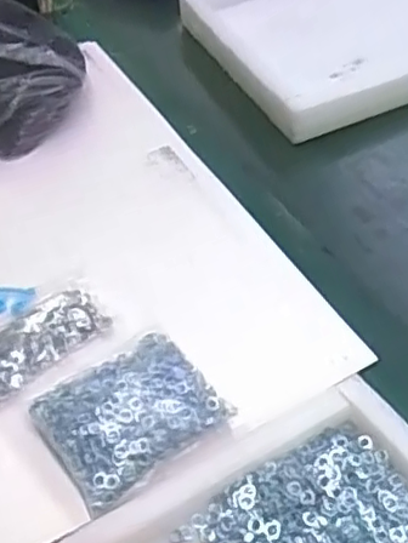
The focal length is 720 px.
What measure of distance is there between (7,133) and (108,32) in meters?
0.266

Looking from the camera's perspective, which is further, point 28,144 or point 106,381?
point 28,144

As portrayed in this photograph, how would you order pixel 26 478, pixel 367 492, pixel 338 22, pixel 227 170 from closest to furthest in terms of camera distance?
1. pixel 367 492
2. pixel 26 478
3. pixel 227 170
4. pixel 338 22

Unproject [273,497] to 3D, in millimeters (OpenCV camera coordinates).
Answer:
(46, 150, 479)

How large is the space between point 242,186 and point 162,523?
0.364 metres

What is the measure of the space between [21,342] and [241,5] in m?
0.557

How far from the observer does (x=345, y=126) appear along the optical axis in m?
0.768

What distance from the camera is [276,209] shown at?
0.700 metres

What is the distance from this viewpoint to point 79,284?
628mm

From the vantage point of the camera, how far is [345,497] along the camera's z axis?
0.472 metres

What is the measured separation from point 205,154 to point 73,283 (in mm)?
221

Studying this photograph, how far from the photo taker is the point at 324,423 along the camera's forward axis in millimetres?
504

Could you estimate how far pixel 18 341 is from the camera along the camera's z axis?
1.921 ft

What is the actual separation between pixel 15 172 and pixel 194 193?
7.49 inches

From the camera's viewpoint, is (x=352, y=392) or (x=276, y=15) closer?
(x=352, y=392)

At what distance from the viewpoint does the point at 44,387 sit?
0.567m

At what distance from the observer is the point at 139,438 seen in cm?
51.5

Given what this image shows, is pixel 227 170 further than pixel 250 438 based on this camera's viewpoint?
Yes

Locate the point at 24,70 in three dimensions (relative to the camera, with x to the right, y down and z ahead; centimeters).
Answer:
(-19.0, -21.4, 76.4)

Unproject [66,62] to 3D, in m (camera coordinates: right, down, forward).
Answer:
(-0.153, -0.233, 0.796)

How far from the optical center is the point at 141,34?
3.087ft

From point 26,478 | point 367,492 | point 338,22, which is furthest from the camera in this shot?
point 338,22

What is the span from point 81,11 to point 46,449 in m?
0.660
